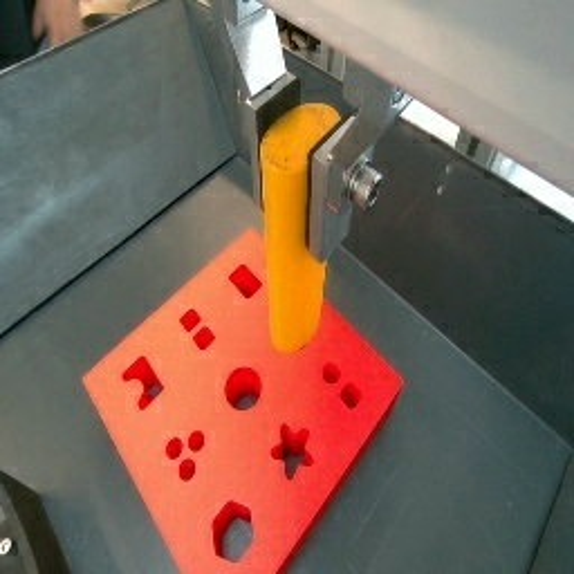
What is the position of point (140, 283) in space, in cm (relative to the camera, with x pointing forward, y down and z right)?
(46.8, -0.3, -18.9)

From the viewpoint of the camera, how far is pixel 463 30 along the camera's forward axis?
62 mm

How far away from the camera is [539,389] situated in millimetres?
367

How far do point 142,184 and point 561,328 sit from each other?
529mm

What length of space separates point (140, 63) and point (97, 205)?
0.177 metres

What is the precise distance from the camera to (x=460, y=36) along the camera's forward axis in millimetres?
62

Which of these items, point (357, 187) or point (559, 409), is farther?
point (559, 409)

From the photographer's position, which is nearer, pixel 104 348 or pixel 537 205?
pixel 537 205

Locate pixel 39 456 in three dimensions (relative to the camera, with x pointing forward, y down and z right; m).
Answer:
(0.363, 0.133, -0.253)

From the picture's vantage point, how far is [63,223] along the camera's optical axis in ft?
1.526

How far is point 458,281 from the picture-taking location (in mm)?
394

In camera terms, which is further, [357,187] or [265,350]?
[265,350]

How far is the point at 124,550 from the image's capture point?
323mm

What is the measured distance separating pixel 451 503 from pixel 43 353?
47.2 cm

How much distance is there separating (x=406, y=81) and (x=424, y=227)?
35.8cm

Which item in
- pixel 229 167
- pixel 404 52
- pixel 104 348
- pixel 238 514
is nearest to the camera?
pixel 404 52

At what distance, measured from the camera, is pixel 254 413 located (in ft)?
1.088

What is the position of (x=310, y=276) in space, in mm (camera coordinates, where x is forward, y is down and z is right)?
(158, -3, 13)

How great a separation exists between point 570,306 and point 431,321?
13.9 centimetres

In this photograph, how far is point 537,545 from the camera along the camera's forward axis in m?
0.322

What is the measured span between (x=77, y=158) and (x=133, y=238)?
4.25 inches

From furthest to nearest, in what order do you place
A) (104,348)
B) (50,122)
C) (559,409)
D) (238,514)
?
(50,122)
(104,348)
(559,409)
(238,514)

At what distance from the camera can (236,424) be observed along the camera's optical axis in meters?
0.327
